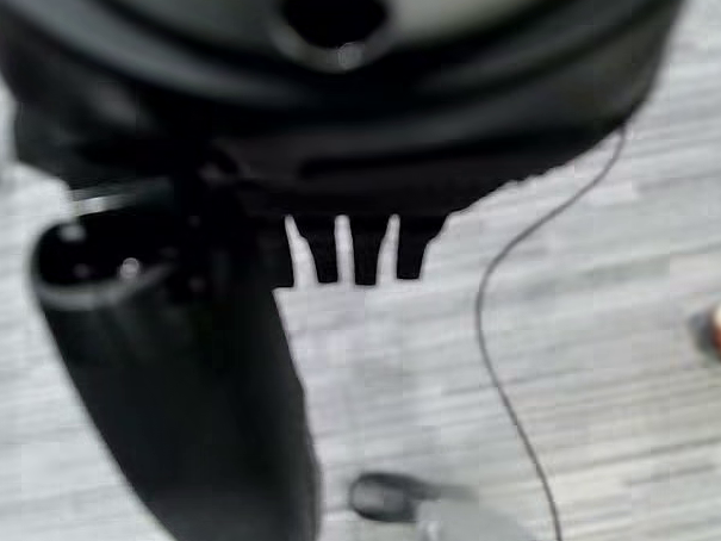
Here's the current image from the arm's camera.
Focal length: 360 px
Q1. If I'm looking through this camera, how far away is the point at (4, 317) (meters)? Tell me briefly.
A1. Around 0.679m.

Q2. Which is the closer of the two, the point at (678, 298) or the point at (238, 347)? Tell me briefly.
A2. The nearer one is the point at (238, 347).

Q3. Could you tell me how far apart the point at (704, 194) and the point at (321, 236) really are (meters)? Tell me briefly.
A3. Straight line: 0.876m.

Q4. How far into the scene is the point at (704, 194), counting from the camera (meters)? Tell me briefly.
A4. Close to 0.674m.

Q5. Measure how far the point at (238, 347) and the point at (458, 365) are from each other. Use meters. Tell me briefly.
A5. About 0.615m.

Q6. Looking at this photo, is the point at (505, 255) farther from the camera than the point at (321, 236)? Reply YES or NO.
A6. YES.

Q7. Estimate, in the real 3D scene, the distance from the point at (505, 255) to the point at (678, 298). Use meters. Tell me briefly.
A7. Roughly 0.308m in a straight line.

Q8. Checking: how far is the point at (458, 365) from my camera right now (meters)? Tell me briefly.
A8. Roughly 0.616m.

